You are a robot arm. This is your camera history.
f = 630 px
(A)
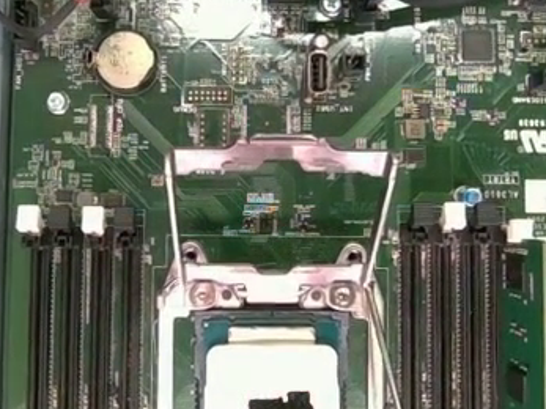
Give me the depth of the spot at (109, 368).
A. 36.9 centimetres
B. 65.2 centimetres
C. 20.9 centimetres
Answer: C
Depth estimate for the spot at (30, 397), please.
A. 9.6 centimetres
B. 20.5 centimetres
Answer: B
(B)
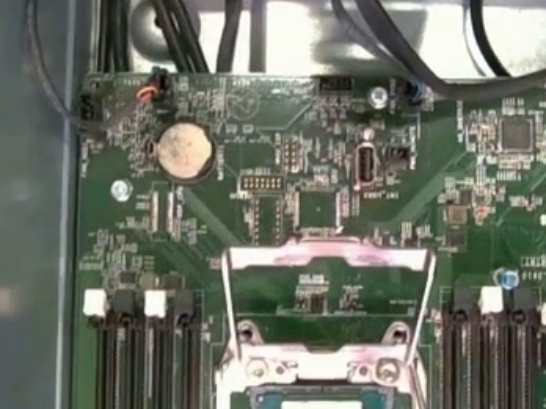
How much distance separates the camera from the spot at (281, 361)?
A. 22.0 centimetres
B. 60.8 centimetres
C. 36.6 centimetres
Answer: A
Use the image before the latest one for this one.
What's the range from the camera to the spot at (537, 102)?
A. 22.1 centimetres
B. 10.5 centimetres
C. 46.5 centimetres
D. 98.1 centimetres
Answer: A
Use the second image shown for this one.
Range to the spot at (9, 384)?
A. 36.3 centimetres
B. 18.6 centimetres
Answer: B
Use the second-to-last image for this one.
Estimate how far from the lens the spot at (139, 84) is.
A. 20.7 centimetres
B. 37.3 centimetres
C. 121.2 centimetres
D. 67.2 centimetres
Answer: A
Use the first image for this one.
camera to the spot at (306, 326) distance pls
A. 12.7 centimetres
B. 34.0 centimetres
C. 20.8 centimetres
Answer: C
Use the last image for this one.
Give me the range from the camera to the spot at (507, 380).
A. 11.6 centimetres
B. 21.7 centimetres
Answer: B
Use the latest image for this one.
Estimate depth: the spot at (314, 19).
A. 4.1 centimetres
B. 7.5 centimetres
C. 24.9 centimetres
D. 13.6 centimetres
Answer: C
